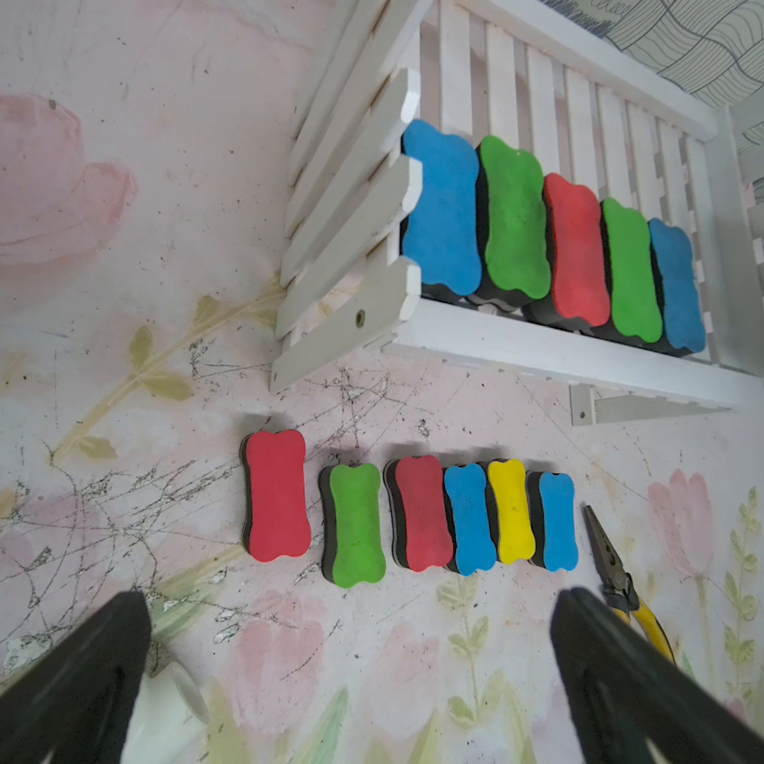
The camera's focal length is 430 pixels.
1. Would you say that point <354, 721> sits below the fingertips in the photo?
Yes
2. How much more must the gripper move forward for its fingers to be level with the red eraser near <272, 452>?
5.9 in
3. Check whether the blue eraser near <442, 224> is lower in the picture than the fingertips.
No
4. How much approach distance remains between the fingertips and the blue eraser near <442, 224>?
4.7 in
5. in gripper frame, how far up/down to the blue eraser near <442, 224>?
2.3 in up
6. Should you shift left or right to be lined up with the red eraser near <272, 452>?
Left
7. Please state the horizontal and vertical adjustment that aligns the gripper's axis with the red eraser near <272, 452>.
1.9 in left and 2.8 in down
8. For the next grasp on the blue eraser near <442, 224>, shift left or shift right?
Right
